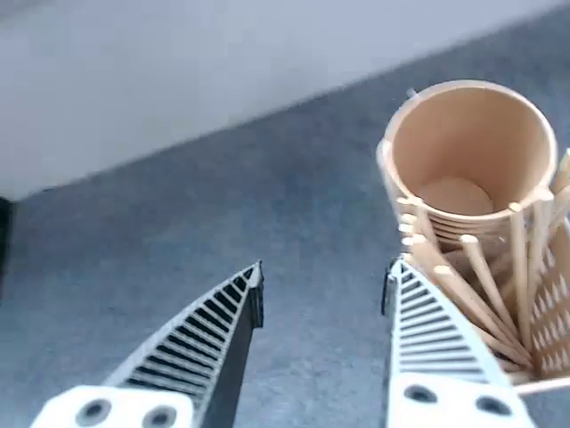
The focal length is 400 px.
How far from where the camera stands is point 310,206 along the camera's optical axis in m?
0.42

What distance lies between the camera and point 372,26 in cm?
40.4

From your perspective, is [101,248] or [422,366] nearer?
[422,366]

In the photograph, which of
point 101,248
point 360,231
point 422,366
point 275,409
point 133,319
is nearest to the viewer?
point 422,366

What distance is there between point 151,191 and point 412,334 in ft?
1.50

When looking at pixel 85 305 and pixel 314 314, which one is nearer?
pixel 314 314

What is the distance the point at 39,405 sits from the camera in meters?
0.43

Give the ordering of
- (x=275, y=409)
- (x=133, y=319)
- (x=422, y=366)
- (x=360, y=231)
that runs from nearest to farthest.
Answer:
(x=422, y=366) < (x=275, y=409) < (x=360, y=231) < (x=133, y=319)

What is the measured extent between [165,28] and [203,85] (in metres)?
0.08

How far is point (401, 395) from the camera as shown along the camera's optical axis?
0.242ft

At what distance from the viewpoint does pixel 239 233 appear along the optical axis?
438 mm

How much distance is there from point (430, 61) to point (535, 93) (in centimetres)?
11.0

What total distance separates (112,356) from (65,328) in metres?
0.08

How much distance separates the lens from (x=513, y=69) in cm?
40.4

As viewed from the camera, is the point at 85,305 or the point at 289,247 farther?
the point at 85,305

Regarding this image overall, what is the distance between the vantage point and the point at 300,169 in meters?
0.44

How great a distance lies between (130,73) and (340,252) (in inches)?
11.10

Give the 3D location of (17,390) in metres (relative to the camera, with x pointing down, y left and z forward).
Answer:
(0.199, 0.301, 0.452)

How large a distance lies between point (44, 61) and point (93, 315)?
0.891 ft

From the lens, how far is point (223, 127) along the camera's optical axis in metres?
0.50

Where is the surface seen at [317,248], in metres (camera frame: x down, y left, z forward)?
(0.035, -0.033, 0.401)

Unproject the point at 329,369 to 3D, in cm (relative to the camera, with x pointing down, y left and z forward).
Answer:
(13.6, -4.0, 35.1)

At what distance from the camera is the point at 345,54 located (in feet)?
1.42
